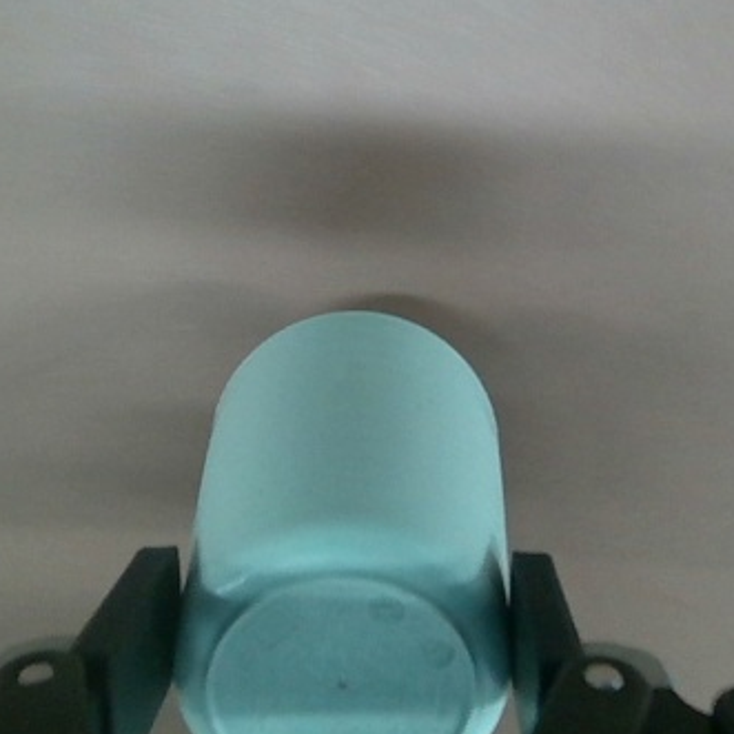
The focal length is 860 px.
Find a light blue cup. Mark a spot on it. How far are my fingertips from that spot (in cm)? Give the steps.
Where the fingertips would meet: pixel (350, 595), depth ≈ 16.4 cm
Light blue cup: pixel (344, 655), depth ≈ 13.7 cm
Forward = object depth - fingertip depth = 13.7 - 16.4 = -2.7 cm
Right of the fingertips ≈ 0.1 cm
Down from the fingertips ≈ 0.0 cm
Distance = √(forward² + right² + down²) = √((-2.7)² + 0.1² + 0.0²) = 2.7 cm
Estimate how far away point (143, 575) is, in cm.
14.3
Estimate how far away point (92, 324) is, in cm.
25.0
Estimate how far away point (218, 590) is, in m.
0.137
